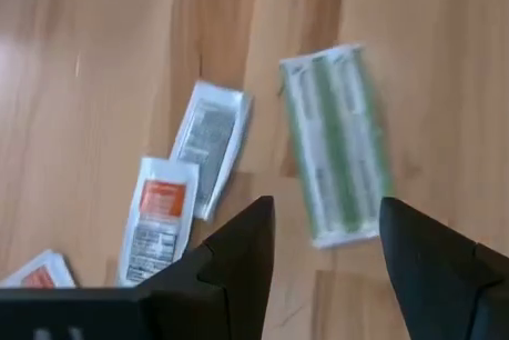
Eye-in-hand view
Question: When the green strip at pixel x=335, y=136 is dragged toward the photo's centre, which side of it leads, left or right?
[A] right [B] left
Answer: [B] left

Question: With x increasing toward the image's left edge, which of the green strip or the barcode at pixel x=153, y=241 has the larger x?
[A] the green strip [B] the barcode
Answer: [B] the barcode

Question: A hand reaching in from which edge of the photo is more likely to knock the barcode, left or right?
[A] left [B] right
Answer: [A] left

